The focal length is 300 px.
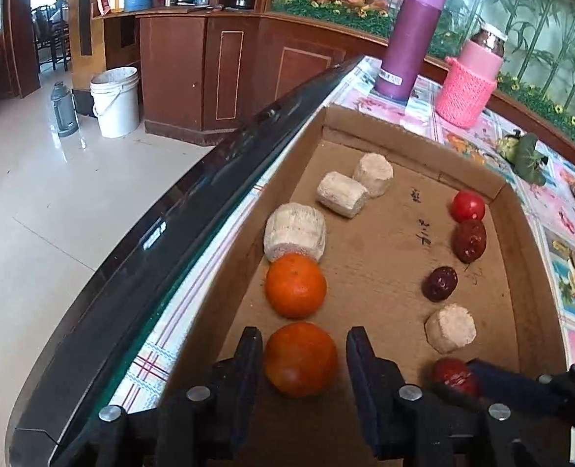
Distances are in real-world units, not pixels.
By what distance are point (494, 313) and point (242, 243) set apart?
0.594 ft

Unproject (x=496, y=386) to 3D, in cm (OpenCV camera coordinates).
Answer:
(10.5, 7.6, 11.1)

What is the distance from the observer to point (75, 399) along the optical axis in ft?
0.331

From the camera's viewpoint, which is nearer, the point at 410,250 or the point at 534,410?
the point at 534,410

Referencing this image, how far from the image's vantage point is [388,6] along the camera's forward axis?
970 millimetres

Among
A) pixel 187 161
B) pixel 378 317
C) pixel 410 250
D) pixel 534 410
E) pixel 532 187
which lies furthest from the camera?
pixel 187 161

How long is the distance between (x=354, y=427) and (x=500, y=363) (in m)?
0.113

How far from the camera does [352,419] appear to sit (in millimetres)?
122

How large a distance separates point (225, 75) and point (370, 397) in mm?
1517

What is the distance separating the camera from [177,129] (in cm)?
151.8

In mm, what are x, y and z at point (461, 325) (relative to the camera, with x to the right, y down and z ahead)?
(98, 51, 144)

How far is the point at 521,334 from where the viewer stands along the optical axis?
0.162m

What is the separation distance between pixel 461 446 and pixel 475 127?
0.550 meters

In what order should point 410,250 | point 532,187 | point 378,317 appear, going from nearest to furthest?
point 378,317 → point 410,250 → point 532,187

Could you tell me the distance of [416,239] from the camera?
8.28 inches

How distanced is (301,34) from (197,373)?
1386 mm

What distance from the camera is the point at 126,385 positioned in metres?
0.118

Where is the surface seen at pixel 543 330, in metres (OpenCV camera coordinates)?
(0.176, 0.063, 0.144)

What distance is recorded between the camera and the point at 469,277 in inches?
7.61

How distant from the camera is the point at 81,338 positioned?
128mm

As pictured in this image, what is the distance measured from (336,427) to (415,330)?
74mm

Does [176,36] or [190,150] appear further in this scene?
[190,150]

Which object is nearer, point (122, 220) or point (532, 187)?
point (532, 187)
